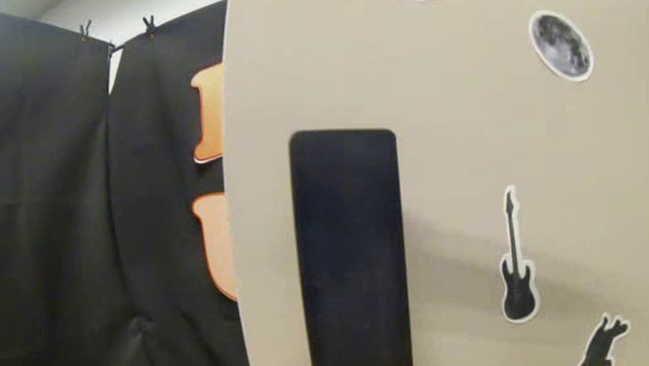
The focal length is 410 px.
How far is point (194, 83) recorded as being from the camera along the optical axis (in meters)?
1.09

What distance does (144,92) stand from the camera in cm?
117.8

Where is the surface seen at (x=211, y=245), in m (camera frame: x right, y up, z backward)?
(-0.279, -0.162, -0.972)

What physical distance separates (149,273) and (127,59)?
825 millimetres

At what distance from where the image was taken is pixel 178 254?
1011 mm

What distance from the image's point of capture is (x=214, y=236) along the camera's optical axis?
3.177 ft

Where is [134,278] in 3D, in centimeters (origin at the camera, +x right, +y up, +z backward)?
(-52.9, -26.6, -102.0)

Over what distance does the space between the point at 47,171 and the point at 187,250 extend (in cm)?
51.2

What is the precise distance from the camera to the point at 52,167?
1002 mm

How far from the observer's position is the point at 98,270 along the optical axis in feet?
3.25

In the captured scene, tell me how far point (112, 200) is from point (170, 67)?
1.541ft

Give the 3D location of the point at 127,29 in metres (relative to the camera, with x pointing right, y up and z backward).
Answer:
(-0.744, 0.687, -1.320)

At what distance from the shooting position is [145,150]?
1.12 m

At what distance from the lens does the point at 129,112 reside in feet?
3.85

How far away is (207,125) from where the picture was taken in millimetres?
1032
